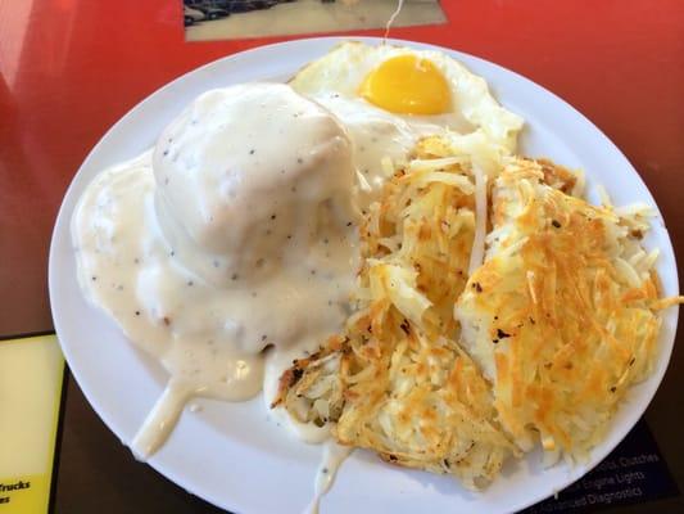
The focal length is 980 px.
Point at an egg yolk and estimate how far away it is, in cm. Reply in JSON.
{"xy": [407, 86], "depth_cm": 44.6}
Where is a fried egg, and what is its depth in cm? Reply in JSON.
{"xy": [401, 103], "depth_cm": 44.5}
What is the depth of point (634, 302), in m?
0.366
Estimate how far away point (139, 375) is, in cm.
35.9
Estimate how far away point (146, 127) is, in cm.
42.1
